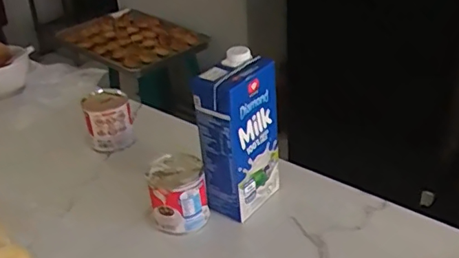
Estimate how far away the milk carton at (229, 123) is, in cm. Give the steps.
Opposite edges: (231, 47), (239, 222)
Real size ≈ 21.6 cm
Apparent size = √((239 − 231)² + (222 − 47)²) = 175 px
Focal length ≈ 530 px
Distance = focal length × real size / apparent size = 530 × 21.6 / 175 = 65.4 cm
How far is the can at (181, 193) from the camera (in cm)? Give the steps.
Opposite edges: (177, 153), (177, 234)
Real size ≈ 10.6 cm
Apparent size = 234 − 153 = 81 px
Distance = focal length × real size / apparent size = 530 × 10.6 / 81 = 69.4 cm
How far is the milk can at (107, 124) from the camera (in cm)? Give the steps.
Opposite edges: (101, 88), (118, 150)
Real size ≈ 9.9 cm
Apparent size = √((118 − 101)² + (150 − 88)²) = 64 px
Distance = focal length × real size / apparent size = 530 × 9.9 / 64 = 82.0 cm
